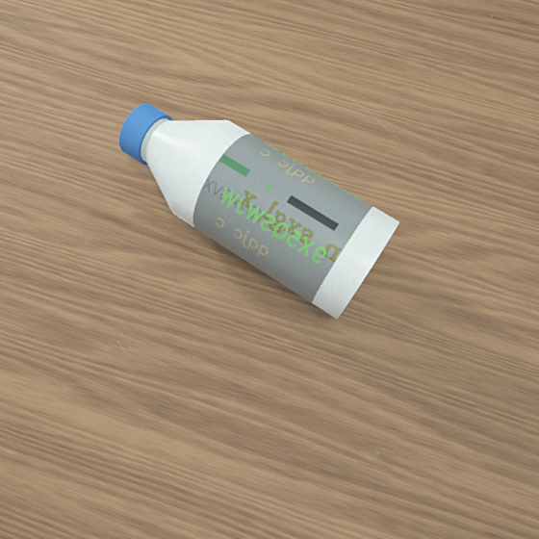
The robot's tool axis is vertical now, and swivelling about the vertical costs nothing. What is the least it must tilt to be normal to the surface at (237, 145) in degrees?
Approx. 23°
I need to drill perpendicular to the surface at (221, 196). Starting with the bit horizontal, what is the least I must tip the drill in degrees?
Approx. 60°
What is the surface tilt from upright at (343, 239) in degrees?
Approx. 86°
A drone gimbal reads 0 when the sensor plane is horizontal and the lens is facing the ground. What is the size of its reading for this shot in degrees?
Approx. 14°
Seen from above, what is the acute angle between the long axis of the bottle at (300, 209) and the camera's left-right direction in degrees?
Approx. 34°
